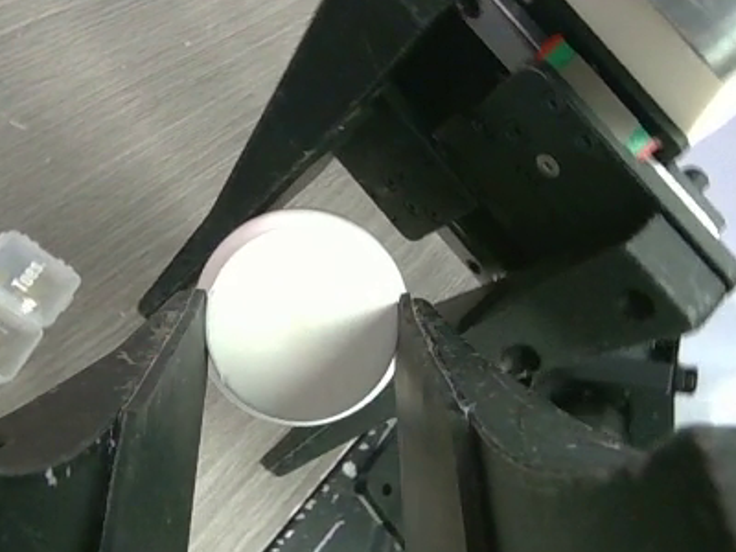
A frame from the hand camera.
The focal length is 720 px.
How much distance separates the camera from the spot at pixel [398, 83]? The spot at pixel [398, 83] sits about 17.9 cm away.
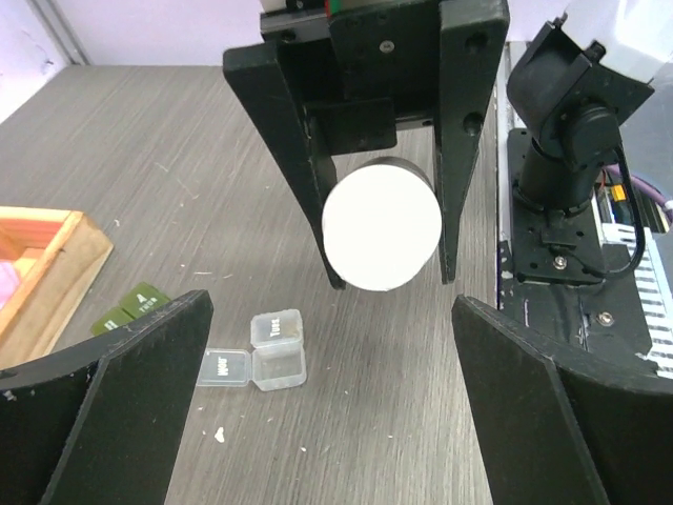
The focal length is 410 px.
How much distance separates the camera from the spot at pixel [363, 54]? The spot at pixel [363, 54] sits about 15.8 cm away.
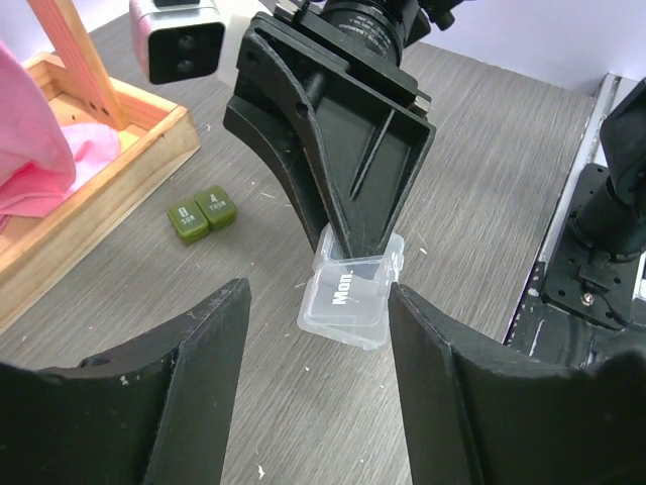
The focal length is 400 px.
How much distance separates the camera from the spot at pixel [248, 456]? The spot at pixel [248, 456] sits about 28.1 cm away.
